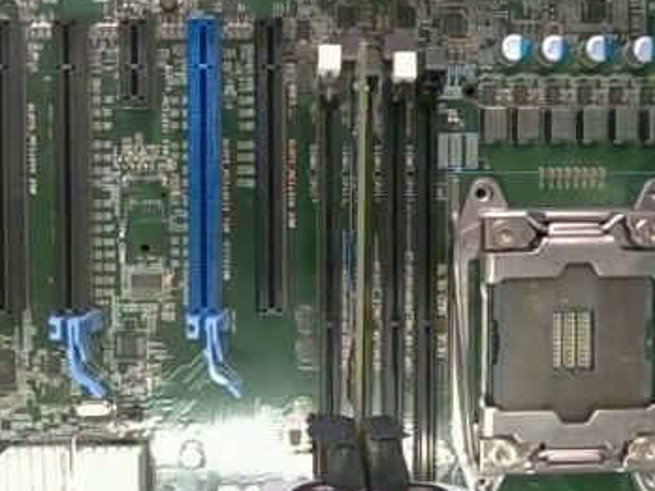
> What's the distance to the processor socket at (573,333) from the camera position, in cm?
23.9
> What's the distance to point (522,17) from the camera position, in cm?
23.3
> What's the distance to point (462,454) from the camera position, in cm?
24.2
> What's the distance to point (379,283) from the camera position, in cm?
23.7
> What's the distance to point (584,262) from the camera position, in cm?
23.2
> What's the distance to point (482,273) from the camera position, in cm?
23.4
